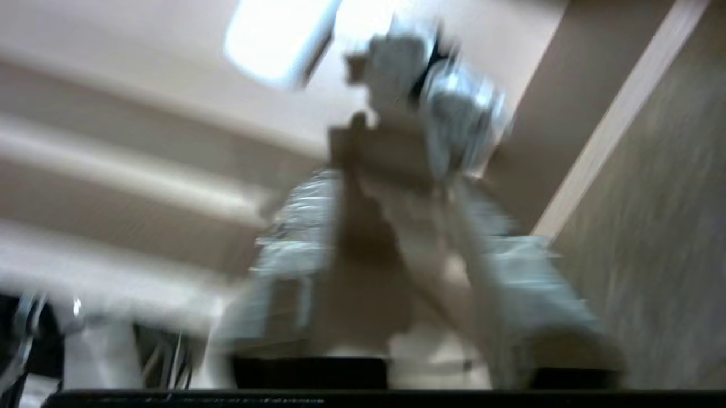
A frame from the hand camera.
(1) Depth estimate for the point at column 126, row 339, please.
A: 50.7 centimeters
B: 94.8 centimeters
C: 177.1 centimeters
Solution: A: 50.7 centimeters
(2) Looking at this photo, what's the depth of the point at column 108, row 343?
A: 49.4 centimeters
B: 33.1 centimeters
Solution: A: 49.4 centimeters
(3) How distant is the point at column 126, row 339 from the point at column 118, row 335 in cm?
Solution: 1.3 centimeters
